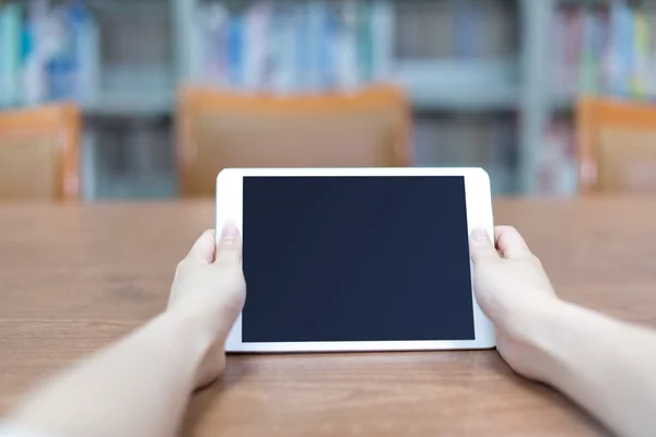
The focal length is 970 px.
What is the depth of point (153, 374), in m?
0.611
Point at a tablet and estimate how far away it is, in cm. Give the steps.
Location: (356, 258)
Edge pixels: (219, 232), (470, 262)
Span in pixels = √((470 - 219)² + (262 - 232)²) = 253 px
True span ≈ 20.3 cm
Depth = focal length × true span / span in pixels = 970 × 20.3 / 253 = 77.8 cm
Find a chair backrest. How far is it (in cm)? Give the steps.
Location: (289, 132)
Edge pixels: (179, 139), (409, 123)
Span in pixels = √((409 - 179)² + (139 - 123)²) = 231 px
True span ≈ 38.1 cm
Depth = focal length × true span / span in pixels = 970 × 38.1 / 231 = 160.0 cm
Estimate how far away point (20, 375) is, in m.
0.698
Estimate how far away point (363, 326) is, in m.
0.752
